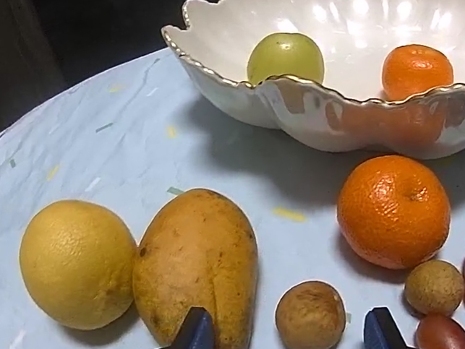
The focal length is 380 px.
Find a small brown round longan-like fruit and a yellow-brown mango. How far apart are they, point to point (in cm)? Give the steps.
Small brown round longan-like fruit: at (309, 317), depth ≈ 12.5 cm
Yellow-brown mango: at (198, 270), depth ≈ 13.1 cm
Difference across the image ≈ 4.2 cm
Depth difference = 13.1 - 12.5 = 0.6 cm
Total distance = sqrt(difference across the image^2 + depth difference^2) = sqrt(4.2^2 + 0.6^2) = 4.2 cm
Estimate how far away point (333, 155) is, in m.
0.209
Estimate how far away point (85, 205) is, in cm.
13.9
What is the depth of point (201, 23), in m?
0.247
